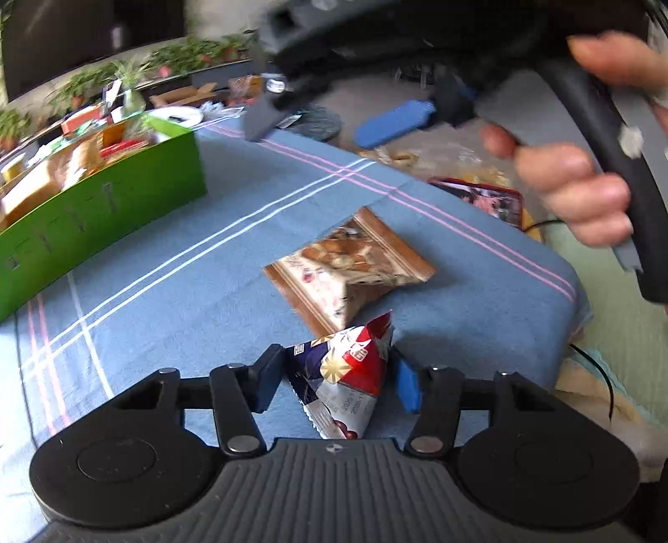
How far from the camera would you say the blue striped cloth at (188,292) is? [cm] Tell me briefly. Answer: Close to 19.3 centimeters.
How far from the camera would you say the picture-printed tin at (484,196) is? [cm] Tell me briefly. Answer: Close to 39.7 centimeters.
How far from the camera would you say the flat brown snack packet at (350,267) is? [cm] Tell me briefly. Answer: Close to 19.1 centimeters.
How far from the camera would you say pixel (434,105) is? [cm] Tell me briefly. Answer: Close to 14.8 centimeters.
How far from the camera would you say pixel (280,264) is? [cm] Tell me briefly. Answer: Close to 20.5 centimeters.
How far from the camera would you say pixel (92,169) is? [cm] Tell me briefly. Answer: Close to 21.1 centimeters.
